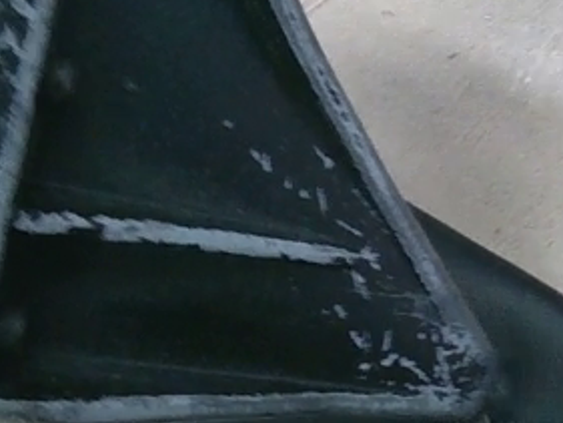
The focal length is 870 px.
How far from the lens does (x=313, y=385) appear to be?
12.8 centimetres

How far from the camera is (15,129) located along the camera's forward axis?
0.320 ft

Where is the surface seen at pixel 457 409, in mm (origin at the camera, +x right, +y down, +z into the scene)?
(28, 32, 137)

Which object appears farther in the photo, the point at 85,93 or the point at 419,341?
the point at 419,341

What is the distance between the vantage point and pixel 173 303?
0.119 metres

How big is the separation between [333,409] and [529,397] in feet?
0.144

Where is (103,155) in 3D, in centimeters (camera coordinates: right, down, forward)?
(-2.0, -0.7, 11.3)

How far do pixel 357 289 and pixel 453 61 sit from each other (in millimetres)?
90

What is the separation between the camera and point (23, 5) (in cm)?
9.6

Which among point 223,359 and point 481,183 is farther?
point 481,183

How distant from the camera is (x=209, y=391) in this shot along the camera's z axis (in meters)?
0.118

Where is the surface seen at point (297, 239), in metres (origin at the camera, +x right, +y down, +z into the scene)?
(0.003, 0.004, 0.122)

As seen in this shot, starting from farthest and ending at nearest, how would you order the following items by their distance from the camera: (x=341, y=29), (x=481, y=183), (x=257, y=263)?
1. (x=341, y=29)
2. (x=481, y=183)
3. (x=257, y=263)

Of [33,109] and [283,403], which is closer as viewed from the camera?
[33,109]

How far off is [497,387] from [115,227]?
0.080 meters

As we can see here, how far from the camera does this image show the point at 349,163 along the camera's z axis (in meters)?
0.124

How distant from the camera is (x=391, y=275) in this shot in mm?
130

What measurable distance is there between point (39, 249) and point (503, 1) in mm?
131

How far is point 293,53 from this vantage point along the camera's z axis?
114mm

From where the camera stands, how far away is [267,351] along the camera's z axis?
4.94 inches

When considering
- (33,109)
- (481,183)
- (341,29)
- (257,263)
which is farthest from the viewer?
(341,29)

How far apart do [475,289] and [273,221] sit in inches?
2.27

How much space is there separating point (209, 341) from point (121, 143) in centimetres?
2.9
